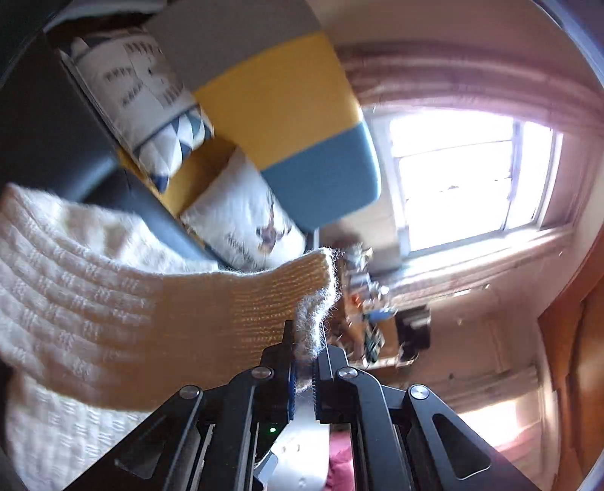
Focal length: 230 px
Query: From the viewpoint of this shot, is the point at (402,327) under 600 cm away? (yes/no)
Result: Yes.
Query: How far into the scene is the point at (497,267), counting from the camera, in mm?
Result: 1265 mm.
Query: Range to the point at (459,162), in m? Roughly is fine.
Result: 1.02 m.
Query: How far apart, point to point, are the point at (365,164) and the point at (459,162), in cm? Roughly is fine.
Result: 74 cm.
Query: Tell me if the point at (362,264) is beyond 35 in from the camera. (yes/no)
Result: Yes.
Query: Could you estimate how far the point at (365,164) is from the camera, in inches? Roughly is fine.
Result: 31 in.
